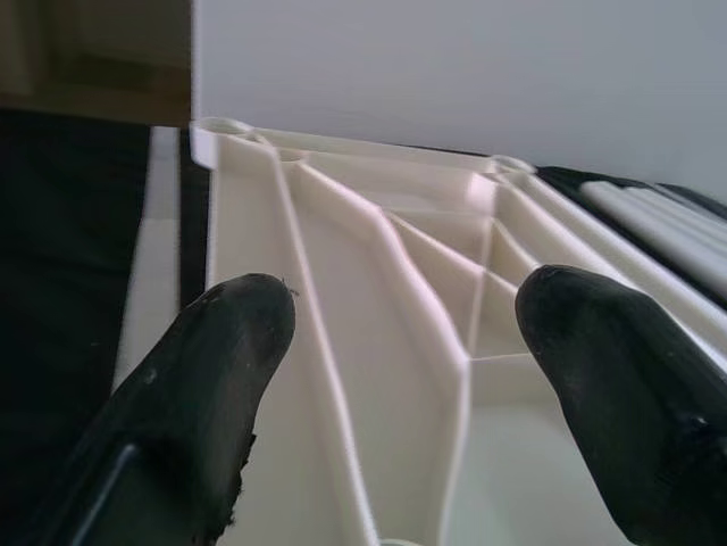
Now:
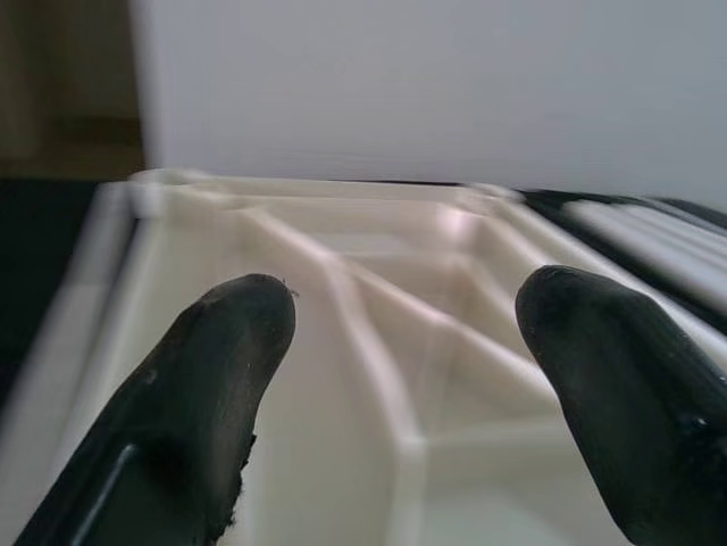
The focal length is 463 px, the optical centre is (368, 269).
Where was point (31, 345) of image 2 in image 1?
[130, 265]
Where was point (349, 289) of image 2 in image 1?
[396, 238]
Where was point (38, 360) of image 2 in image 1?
[139, 278]
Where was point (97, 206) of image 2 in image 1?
[156, 150]
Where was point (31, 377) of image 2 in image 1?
[137, 291]
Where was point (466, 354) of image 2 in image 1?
[500, 299]
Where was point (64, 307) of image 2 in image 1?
[149, 237]
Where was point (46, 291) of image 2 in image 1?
[130, 222]
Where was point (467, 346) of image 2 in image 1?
[501, 292]
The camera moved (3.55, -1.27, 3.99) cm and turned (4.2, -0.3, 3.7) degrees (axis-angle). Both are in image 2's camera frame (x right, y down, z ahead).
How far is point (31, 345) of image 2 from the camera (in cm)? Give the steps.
Same point in image 1: (130, 265)
Lens distortion: small
Without the rotation = (130, 265) rotated by (-4.2, 0.3, -3.7) degrees = (134, 314)
Shift in x = 134 - 31 = 103 px
Pixels from centre = 134 - 368 = -234 px
Depth = (focal length · move right - pixels from centre · move ahead) / shift = (463 · 3.55 - (-234) · 3.99) / 103 = (1643.65 - (-933.66)) / 103 = 2577.31 / 103 = 25.0 cm
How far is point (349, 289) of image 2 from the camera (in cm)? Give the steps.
Same point in image 1: (396, 238)
Lens distortion: small
Without the rotation = (396, 238) rotated by (-4.2, 0.3, -3.7) degrees = (397, 270)
Shift in x = 397 - 349 = 48 px
Pixels from centre = 397 - 368 = 29 px
Depth = (focal length · move right - pixels from centre · move ahead) / shift = (463 · 3.55 - 29 · 3.99) / 48 = (1643.65 - 115.71) / 48 = 1527.94 / 48 = 31.8 cm
